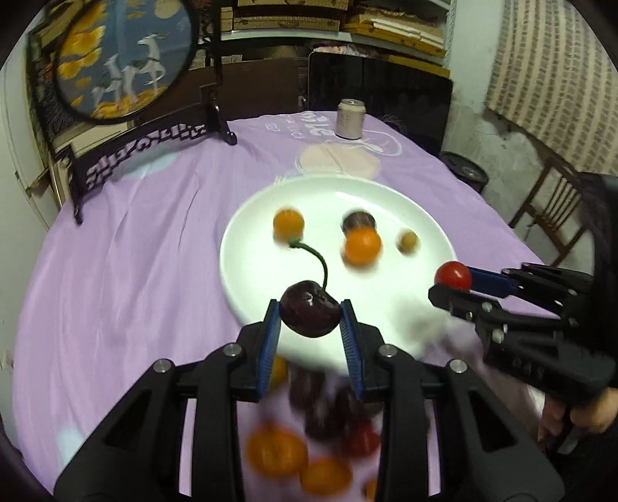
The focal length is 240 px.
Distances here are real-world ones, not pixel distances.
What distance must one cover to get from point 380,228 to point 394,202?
0.155 ft

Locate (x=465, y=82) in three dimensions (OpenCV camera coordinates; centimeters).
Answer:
(103.5, -108.0, 102.8)

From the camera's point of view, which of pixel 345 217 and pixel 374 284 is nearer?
pixel 374 284

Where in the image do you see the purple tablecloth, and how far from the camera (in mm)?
(128, 247), 253 mm

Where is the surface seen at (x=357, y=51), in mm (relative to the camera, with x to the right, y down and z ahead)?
(272, -1088, 983)

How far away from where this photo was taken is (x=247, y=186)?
1.173 feet

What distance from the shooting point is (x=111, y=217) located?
28.9 cm

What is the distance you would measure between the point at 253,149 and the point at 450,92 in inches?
58.30

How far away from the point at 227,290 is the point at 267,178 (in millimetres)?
234

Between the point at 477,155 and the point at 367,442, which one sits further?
the point at 477,155

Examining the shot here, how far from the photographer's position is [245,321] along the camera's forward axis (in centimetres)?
17.7

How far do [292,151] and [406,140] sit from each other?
12.13 inches

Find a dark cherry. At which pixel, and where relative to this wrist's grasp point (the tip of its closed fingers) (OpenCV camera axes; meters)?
(310, 313), offset (0.001, -0.003, -0.023)

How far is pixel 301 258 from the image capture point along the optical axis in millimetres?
261

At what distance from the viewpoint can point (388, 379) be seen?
0.064 m

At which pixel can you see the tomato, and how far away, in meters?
[453, 275], 0.146 meters

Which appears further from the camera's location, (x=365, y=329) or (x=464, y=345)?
(x=464, y=345)

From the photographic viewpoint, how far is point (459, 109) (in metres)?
1.185

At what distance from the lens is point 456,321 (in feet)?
0.716

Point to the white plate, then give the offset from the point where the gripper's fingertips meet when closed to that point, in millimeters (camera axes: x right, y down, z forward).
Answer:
(247, 270), offset (-62, -9, 102)

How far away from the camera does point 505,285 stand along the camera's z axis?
0.129 m
